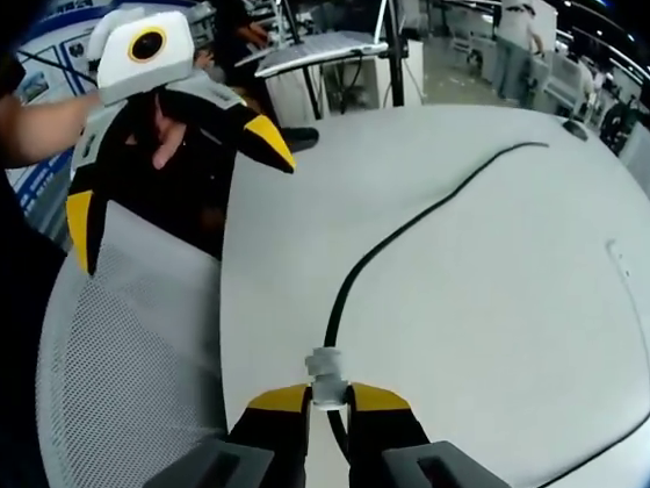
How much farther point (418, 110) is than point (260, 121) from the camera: 29.4 centimeters.
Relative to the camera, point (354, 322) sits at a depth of 21.7 centimeters.
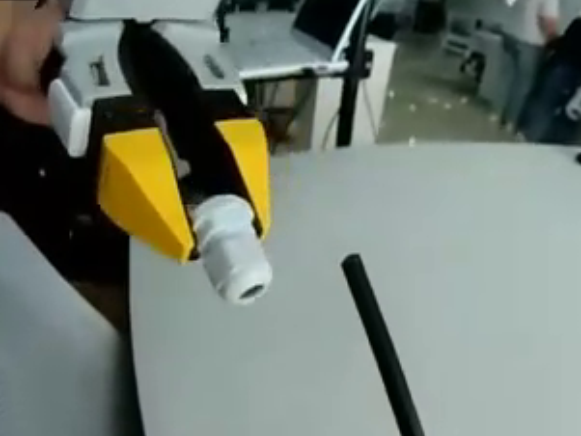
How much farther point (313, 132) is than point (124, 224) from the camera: 201.6 centimeters.
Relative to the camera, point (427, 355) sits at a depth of 32.9 centimeters.
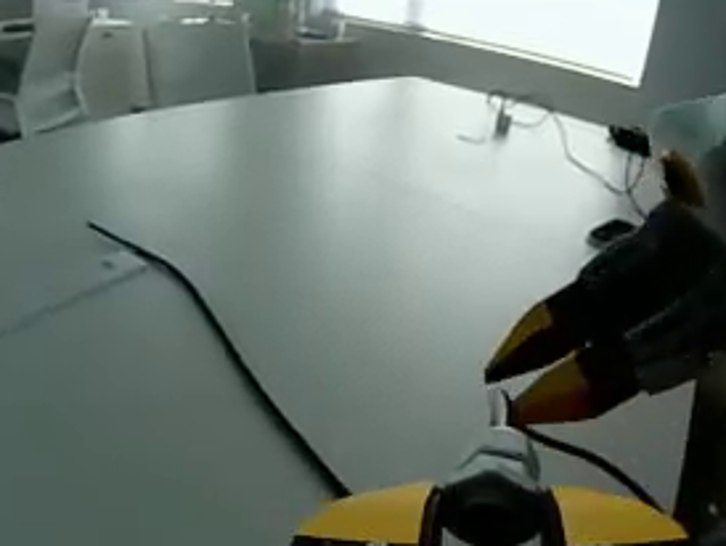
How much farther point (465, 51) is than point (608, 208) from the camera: 142.4 centimeters.
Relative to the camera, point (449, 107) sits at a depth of 165.7 centimeters.
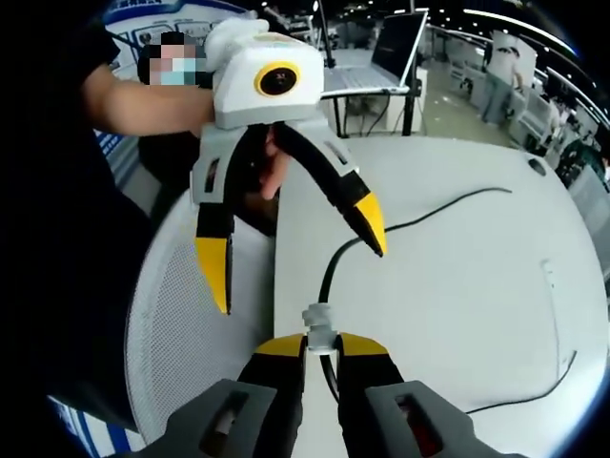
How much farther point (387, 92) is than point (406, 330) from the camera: 13.7 centimeters.
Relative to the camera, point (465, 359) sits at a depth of 19.5 centimeters.
